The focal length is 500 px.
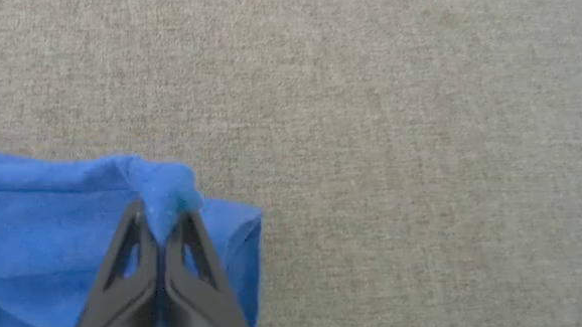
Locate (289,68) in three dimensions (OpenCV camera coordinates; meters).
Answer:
(-0.001, -0.039, 0.208)

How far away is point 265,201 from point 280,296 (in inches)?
1.32

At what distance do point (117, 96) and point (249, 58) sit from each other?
5.6 cm

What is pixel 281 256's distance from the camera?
0.597 feet

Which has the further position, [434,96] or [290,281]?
[434,96]

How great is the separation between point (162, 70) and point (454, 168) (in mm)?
119

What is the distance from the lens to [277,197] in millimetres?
188

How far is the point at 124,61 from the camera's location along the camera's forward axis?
19.0 centimetres

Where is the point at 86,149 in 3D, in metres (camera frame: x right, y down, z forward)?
(-0.075, -0.005, 0.173)

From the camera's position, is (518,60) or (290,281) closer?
(290,281)

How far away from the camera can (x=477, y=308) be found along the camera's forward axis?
196 millimetres

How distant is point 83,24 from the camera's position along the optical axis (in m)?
0.191

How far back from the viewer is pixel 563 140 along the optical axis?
0.754 feet

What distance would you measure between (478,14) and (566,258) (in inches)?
4.25

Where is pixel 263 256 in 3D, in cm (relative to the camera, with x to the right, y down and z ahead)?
(-1.0, 3.3, 18.0)

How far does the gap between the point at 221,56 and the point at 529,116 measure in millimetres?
128

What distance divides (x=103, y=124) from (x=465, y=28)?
16.3 centimetres

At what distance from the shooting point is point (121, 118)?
181 mm

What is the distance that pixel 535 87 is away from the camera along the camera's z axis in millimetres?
236

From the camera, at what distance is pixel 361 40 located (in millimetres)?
222
